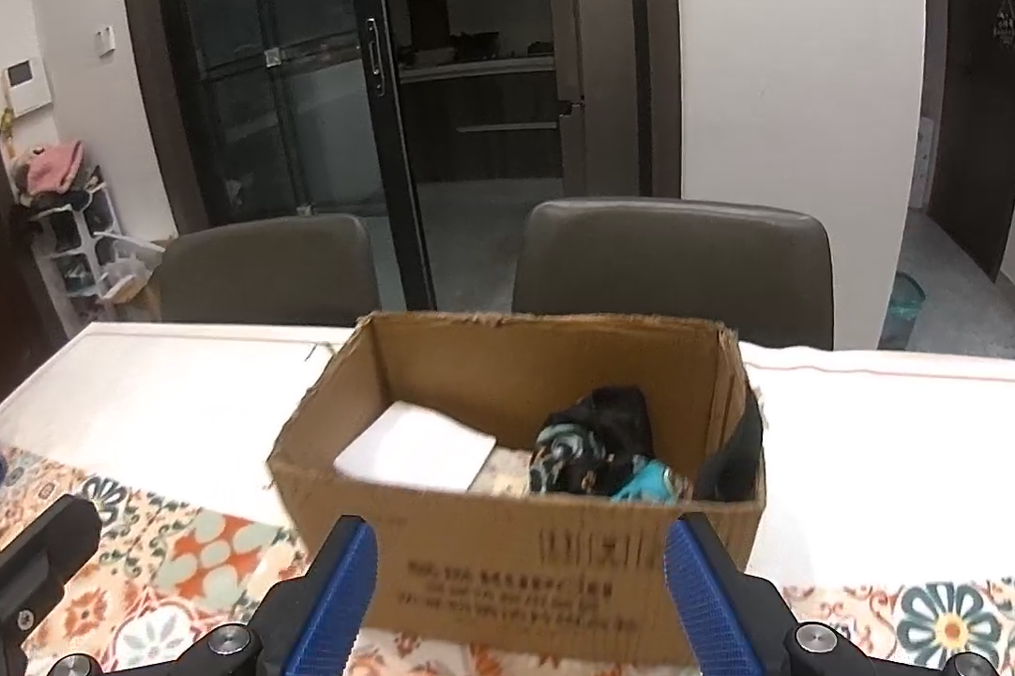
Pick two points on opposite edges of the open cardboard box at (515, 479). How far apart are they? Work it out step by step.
True size ~ 20.6 cm
Opposite edges: (508, 651), (522, 315)
Size in the image = sqrt((522 - 508)**2 + (651 - 315)**2) = 336 px
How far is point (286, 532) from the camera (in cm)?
42.5
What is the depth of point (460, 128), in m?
3.242
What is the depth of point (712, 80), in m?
1.136
